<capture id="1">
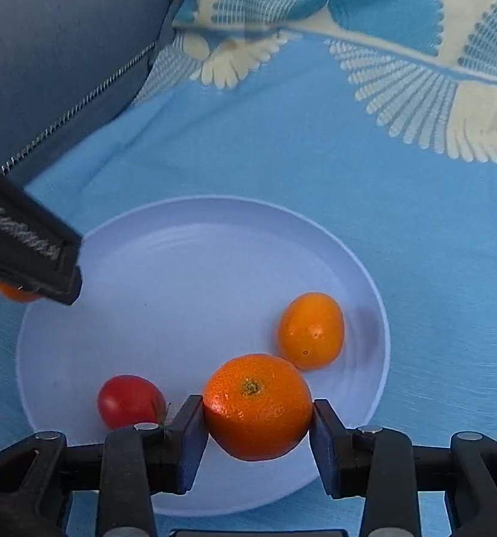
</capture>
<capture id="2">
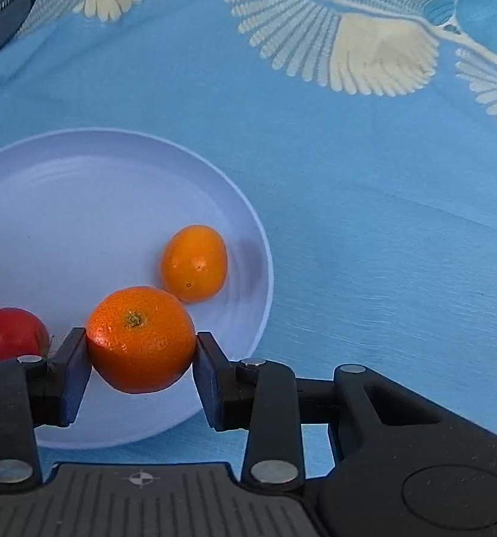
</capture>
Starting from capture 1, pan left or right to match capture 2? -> Right.
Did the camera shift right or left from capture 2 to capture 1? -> Left.
